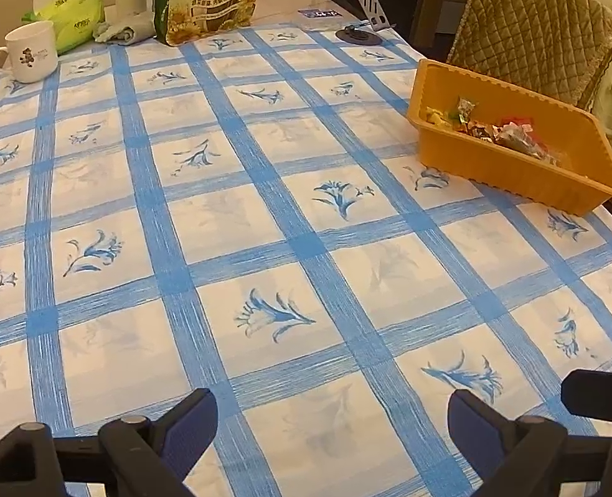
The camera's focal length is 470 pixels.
> distance camera the point at column 534, row 432
Reply in plain English.
About 82 mm from the camera.
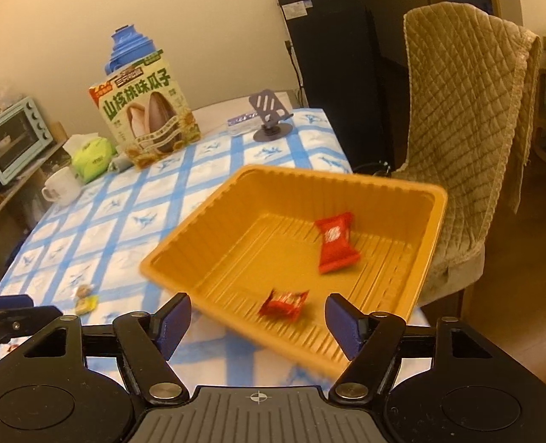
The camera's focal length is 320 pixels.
> distance camera the point at column 342, row 250
Reply in plain English.
About 325 mm from the camera.
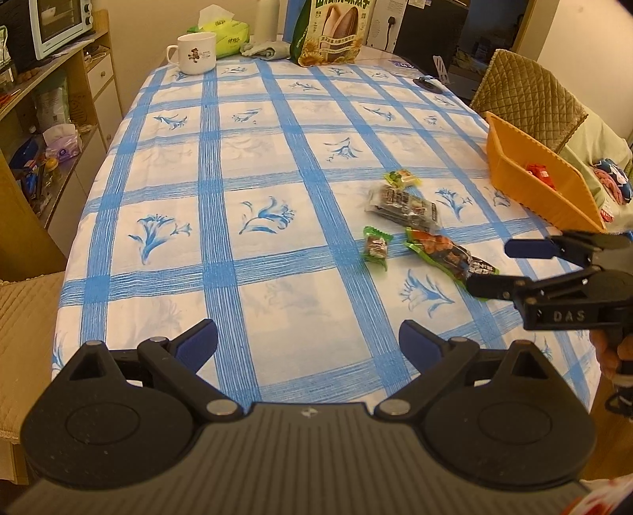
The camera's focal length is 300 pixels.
> distance camera the point at column 120, row 163
Reply in plain English.
About 315 mm from the camera.
